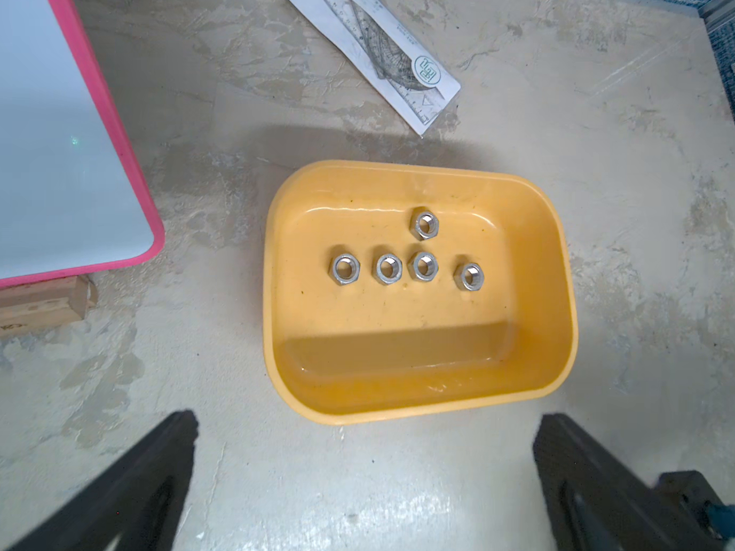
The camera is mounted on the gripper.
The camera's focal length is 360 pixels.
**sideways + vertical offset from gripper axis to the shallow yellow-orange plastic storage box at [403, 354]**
right by 0.024 m and down by 0.136 m

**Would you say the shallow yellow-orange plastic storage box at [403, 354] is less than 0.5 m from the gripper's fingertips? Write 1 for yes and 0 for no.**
1

